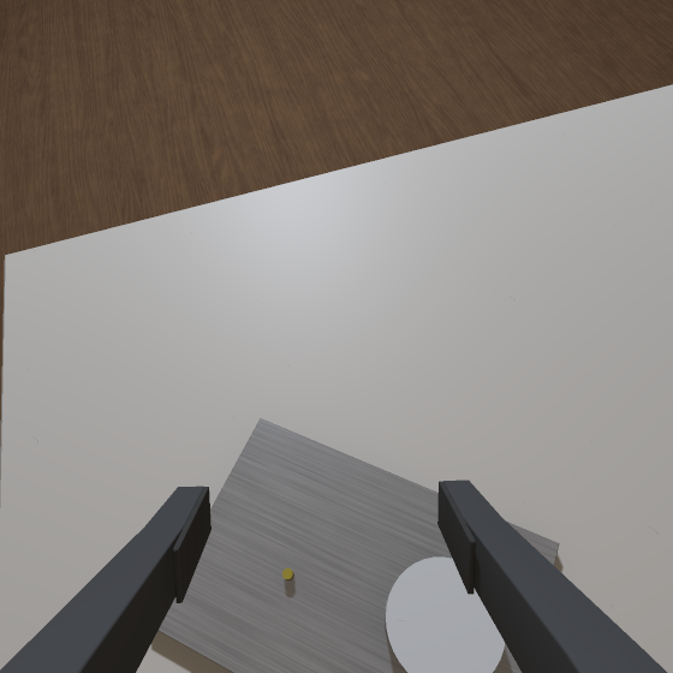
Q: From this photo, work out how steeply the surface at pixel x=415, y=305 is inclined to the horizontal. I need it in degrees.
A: 0
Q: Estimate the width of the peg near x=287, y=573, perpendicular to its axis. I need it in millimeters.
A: 5
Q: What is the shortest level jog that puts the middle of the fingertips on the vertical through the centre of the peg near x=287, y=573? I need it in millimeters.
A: 28
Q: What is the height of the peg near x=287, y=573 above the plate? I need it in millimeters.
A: 6
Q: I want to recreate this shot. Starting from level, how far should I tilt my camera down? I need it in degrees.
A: 59
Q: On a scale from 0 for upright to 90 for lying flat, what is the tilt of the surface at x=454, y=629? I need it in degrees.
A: 90
